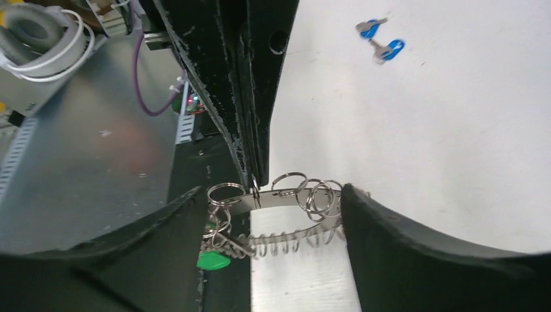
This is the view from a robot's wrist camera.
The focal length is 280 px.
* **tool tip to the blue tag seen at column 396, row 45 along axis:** 34.2 cm.
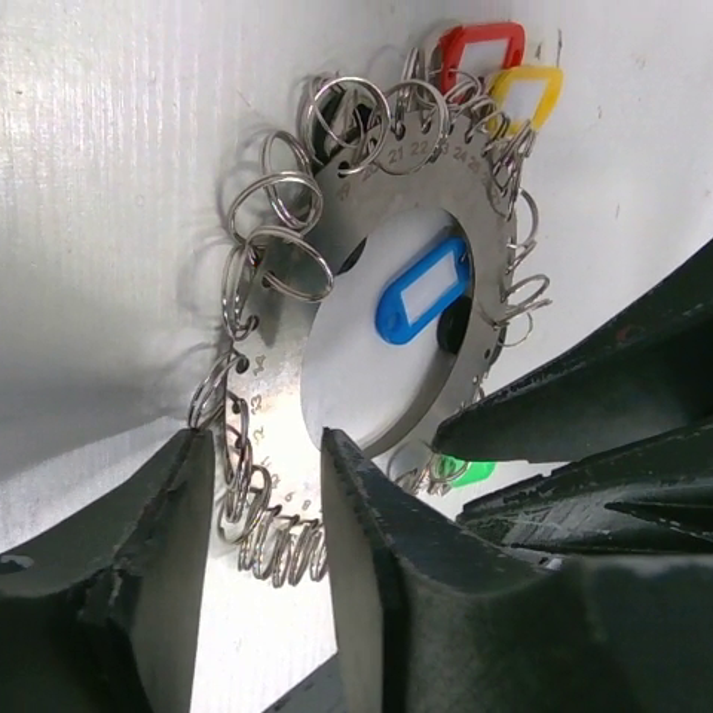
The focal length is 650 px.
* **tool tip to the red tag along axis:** 12.8 cm.
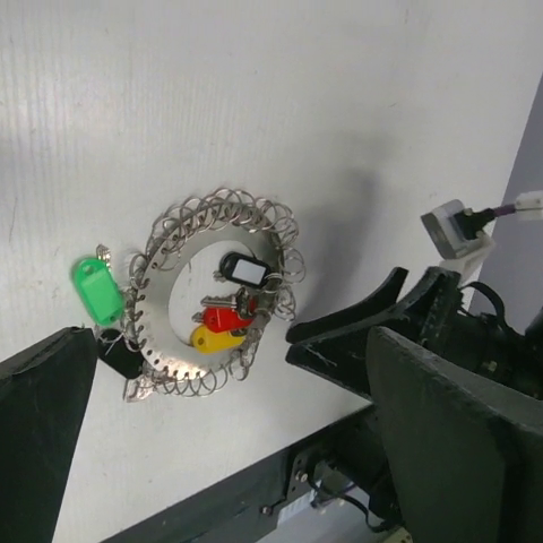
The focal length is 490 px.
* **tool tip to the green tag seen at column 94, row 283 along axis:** 10.8 cm.
